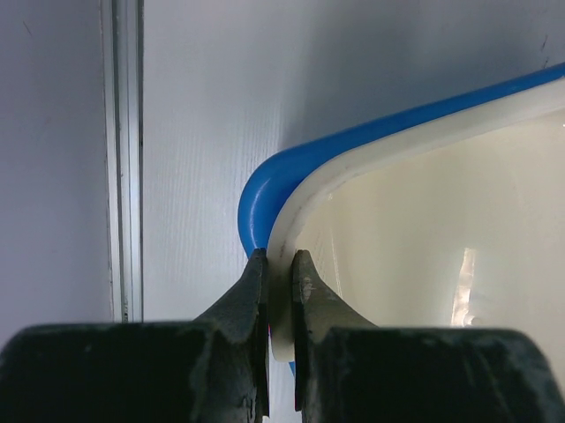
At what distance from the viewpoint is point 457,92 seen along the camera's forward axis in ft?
0.932

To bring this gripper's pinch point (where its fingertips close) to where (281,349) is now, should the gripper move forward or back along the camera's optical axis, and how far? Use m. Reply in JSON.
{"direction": "back", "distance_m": 0.029}

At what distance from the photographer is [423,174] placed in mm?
289

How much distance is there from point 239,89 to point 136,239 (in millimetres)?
182

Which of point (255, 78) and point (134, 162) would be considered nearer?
point (255, 78)

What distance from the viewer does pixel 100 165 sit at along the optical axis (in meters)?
0.343

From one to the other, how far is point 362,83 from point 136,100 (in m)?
0.198

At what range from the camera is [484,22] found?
0.269m

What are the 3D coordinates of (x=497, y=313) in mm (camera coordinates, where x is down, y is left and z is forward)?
(93, -190, 309)

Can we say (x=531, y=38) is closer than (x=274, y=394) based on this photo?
Yes

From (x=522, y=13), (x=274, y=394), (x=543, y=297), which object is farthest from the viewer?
(x=274, y=394)

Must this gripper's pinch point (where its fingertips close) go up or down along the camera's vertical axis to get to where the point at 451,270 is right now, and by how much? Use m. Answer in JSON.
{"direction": "down", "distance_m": 0.034}

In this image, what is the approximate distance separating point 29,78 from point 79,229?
0.138m

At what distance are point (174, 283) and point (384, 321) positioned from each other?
0.684ft

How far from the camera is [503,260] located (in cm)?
30.1

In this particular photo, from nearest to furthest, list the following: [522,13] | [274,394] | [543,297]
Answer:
[522,13], [543,297], [274,394]

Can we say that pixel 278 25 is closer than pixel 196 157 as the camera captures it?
Yes

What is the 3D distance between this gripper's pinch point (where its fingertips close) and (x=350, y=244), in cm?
17.2

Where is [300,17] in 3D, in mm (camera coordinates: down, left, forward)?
(-155, -10, 274)

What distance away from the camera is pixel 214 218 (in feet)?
1.063

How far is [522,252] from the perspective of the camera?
0.298m

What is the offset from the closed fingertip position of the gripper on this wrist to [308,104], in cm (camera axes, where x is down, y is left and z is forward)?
(-11.0, -2.0, 14.3)

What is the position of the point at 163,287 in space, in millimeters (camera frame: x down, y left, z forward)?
(78, 125, 347)

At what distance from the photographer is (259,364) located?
0.078 metres

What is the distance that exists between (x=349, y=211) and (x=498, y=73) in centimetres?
16.5

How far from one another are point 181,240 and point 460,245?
10.09 inches

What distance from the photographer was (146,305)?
35.4cm
